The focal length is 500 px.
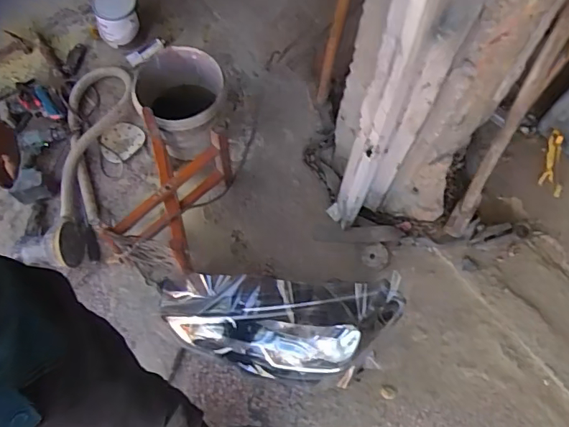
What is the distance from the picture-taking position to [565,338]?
4.705 ft

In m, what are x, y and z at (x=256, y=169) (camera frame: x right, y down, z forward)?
(-0.092, -0.147, 1.665)

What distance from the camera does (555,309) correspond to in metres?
1.472

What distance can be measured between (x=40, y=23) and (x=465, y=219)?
172.9 cm

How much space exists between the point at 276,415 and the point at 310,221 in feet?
1.923

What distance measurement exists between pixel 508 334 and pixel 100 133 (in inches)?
55.83

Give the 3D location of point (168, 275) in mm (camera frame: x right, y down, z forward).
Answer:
(-342, 183, 1478)

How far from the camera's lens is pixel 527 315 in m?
1.452

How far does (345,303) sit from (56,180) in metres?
1.021

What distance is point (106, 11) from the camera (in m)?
1.764

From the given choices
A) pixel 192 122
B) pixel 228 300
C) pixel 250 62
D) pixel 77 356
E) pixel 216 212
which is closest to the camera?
pixel 77 356

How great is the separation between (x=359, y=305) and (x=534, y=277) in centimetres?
61.9

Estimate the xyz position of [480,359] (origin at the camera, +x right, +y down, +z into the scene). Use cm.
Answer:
(55.2, 41.2, 141.3)

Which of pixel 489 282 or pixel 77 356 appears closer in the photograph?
pixel 77 356

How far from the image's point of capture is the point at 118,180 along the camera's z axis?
1630mm

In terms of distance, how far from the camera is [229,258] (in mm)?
1532

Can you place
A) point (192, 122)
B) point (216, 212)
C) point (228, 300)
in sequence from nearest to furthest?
1. point (228, 300)
2. point (192, 122)
3. point (216, 212)

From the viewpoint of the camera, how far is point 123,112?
1672mm

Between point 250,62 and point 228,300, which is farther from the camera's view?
point 250,62

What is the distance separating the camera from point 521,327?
4.694 ft

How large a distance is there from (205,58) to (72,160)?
0.554 metres

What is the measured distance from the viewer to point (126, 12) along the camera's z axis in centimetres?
174.9

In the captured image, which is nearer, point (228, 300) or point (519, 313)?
point (228, 300)
